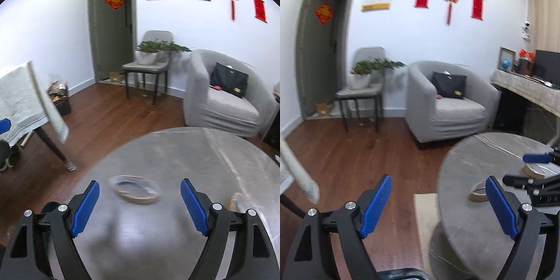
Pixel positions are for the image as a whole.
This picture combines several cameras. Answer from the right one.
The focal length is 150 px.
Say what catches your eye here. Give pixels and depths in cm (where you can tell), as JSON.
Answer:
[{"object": "long cluttered counter", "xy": [557, 95], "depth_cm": 64.3}, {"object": "table", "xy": [463, 170], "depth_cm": 28.0}, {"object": "grey armchair", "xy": [446, 104], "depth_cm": 107.5}, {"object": "potted plant", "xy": [363, 85], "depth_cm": 118.2}, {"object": "dark bin", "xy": [404, 277]}, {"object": "wooden floor", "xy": [344, 152], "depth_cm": 111.7}]

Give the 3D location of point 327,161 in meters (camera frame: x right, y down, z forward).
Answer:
(-0.753, 0.175, 1.001)

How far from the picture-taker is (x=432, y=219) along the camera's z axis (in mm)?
680

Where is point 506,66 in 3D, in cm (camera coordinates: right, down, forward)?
(98.0, -86.6, 132.7)

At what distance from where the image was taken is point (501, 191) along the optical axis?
0.288 ft

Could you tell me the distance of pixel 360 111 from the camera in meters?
1.63

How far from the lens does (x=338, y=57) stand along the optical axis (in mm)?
1945

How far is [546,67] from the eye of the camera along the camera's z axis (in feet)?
3.25

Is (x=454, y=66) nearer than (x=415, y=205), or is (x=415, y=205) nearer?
(x=415, y=205)

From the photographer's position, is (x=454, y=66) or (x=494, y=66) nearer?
(x=454, y=66)

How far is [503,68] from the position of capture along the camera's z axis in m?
1.37

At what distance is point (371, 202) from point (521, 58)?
2044mm

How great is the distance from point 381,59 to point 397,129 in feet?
2.40

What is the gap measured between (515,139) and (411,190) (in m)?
0.65

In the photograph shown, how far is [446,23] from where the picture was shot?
45.46 inches

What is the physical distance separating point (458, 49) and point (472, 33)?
0.911 feet

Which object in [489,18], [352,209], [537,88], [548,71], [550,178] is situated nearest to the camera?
[352,209]

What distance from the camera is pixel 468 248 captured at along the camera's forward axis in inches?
5.79
